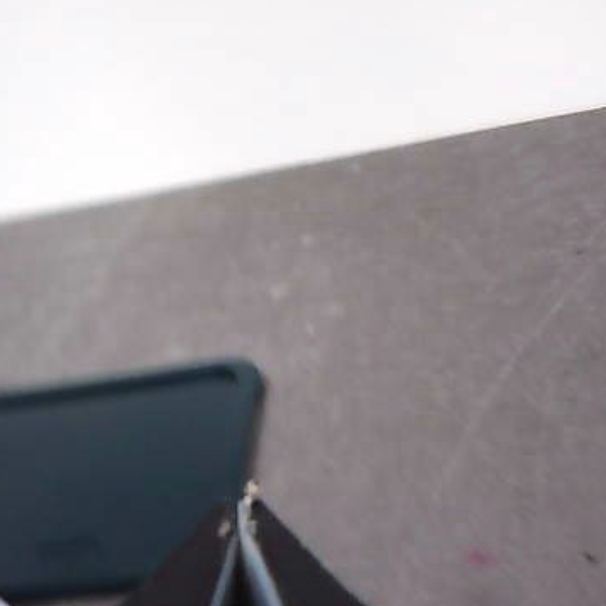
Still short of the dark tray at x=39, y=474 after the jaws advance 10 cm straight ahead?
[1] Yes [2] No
[1] Yes

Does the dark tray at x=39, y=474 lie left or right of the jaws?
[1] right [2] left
[2] left

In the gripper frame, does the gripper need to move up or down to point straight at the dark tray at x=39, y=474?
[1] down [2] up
[1] down

